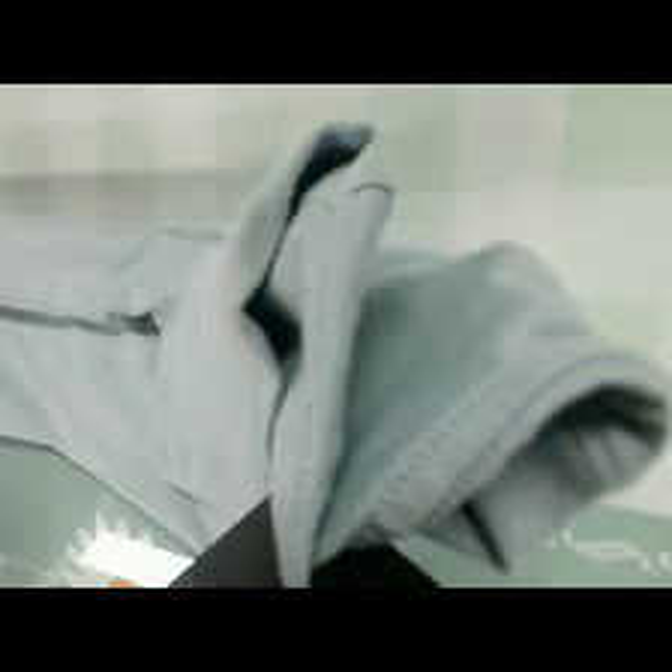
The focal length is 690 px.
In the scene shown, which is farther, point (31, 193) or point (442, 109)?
point (31, 193)

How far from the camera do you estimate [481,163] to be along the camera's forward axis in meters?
0.263

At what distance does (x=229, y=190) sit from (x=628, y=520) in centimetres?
22.4

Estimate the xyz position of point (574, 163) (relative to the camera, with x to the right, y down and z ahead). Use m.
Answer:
(0.101, -0.075, 0.245)

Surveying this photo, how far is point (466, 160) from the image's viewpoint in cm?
26.5

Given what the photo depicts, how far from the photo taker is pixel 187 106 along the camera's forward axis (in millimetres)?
329

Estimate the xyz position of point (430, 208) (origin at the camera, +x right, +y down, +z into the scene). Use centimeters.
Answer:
(5.6, -6.7, 27.7)

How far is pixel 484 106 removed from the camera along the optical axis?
0.842ft

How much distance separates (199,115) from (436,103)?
0.387 ft

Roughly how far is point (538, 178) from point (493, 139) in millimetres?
22

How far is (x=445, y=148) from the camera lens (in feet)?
0.879

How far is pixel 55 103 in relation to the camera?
1.227ft

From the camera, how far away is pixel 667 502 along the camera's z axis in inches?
10.22

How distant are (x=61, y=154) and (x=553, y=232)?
26.7 centimetres

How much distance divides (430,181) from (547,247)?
2.08 inches

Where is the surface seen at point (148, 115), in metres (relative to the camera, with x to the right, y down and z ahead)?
(-0.071, -0.129, 0.343)

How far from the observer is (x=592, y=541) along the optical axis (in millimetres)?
278

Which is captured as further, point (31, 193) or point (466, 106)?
point (31, 193)

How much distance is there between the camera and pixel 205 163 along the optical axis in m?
0.331

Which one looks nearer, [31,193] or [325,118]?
[325,118]

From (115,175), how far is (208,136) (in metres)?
0.066
